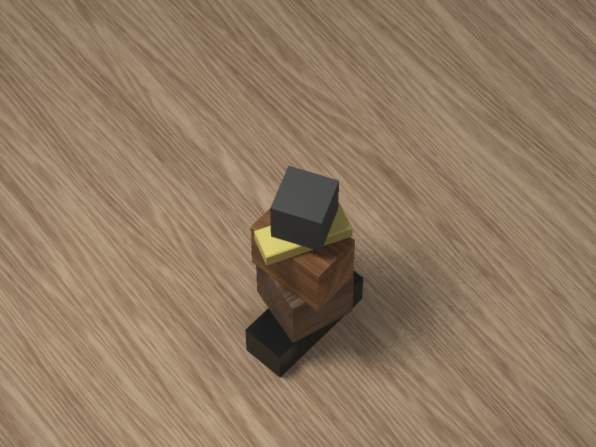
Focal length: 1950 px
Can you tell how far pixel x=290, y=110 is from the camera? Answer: The scene depth at pixel x=290, y=110 is 1.57 m.
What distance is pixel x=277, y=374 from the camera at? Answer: The range from the camera to pixel x=277, y=374 is 1.45 m.
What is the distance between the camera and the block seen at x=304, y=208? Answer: From the viewpoint of this photo, the block seen at x=304, y=208 is 1.31 m away.
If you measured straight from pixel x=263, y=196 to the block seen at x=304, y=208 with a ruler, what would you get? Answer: Pixel x=263, y=196 and the block seen at x=304, y=208 are 0.22 m apart.
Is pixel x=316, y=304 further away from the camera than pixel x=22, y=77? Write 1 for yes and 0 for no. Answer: 0
